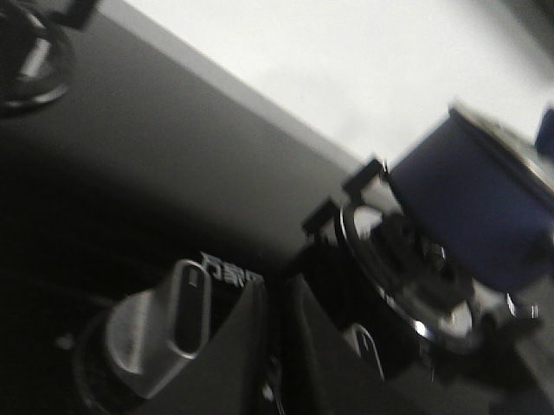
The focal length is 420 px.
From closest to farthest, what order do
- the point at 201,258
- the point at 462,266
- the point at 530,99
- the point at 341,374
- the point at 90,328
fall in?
the point at 341,374
the point at 90,328
the point at 201,258
the point at 462,266
the point at 530,99

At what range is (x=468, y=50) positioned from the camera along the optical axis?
1.909ft

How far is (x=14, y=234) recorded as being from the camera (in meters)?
0.184

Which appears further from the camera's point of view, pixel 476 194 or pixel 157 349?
pixel 476 194

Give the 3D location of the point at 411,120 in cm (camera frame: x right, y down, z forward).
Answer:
(20.2, -10.2, 64.3)

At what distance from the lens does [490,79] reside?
614 mm

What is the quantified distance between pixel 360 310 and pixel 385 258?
8.3 cm

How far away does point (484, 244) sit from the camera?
314 millimetres

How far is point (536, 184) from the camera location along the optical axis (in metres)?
0.290

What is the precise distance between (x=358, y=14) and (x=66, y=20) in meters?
0.338

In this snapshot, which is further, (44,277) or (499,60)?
(499,60)

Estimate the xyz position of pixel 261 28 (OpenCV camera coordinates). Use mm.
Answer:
(-20, -198, 525)

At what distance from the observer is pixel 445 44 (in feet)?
1.880

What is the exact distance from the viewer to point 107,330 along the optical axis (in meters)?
0.161

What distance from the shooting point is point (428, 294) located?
385 mm

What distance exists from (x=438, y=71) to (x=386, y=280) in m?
0.353

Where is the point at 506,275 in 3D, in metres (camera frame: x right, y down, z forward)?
(0.170, 0.065, 0.317)

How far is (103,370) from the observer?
164 millimetres

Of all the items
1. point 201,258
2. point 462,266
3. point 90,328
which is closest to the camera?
point 90,328

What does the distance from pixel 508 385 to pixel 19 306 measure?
0.427 m

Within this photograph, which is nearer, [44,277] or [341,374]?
[341,374]

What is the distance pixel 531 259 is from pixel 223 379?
0.308m

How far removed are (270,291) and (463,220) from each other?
15.8cm
